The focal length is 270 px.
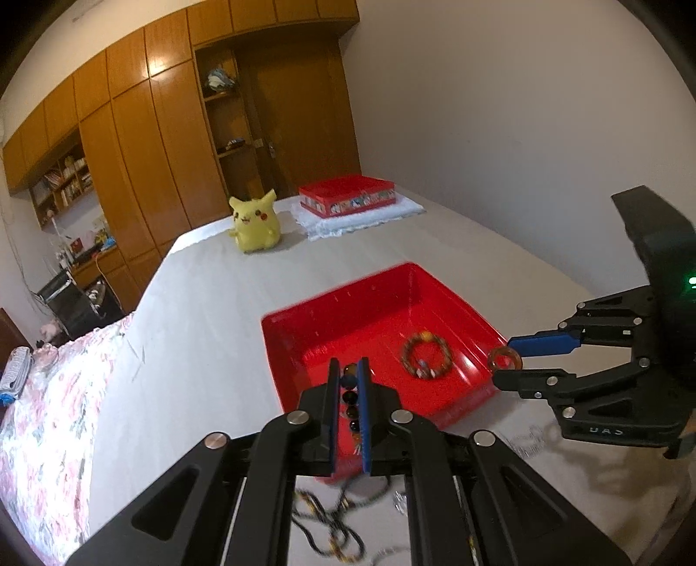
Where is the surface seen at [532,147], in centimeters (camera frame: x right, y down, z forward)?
(73.9, -59.8, 75.6)

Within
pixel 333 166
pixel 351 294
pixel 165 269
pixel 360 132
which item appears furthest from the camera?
pixel 333 166

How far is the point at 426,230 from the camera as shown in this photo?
2.138ft

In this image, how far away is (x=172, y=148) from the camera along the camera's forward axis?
4.768 ft

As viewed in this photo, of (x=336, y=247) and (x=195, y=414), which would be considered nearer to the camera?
(x=195, y=414)

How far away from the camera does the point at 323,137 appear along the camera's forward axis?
2360 mm

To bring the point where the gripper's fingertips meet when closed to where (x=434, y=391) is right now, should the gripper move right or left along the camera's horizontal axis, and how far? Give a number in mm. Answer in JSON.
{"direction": "right", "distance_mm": 106}

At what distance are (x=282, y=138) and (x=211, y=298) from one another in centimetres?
231.0

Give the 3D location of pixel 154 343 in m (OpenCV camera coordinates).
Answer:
(-0.406, 0.099, 0.445)

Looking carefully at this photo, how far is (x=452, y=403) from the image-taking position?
0.737ft

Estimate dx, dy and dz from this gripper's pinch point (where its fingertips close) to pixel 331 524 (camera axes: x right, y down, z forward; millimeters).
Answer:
(-16, 189, 60)

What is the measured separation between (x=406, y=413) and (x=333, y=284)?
0.443 metres

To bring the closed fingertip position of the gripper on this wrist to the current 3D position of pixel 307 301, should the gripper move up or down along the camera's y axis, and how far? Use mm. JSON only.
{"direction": "up", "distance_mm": 28}

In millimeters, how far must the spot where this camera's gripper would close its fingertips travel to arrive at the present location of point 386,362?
235

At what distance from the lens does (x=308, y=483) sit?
23.2 centimetres

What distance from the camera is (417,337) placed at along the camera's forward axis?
0.365 metres

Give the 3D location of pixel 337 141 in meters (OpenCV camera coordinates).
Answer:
(-0.107, -1.600, 2.425)

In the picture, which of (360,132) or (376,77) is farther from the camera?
(360,132)

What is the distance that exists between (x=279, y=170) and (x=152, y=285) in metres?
2.121

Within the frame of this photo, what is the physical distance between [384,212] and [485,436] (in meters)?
0.727

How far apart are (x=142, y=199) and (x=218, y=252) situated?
1.600 m

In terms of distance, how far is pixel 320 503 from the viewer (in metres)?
0.212

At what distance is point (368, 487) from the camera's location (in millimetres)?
222

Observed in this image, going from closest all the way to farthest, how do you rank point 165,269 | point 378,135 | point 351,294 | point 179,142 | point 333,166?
1. point 351,294
2. point 165,269
3. point 179,142
4. point 378,135
5. point 333,166

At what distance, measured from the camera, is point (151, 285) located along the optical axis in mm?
668

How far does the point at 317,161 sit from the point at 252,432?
270.0cm

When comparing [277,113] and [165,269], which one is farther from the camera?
[277,113]
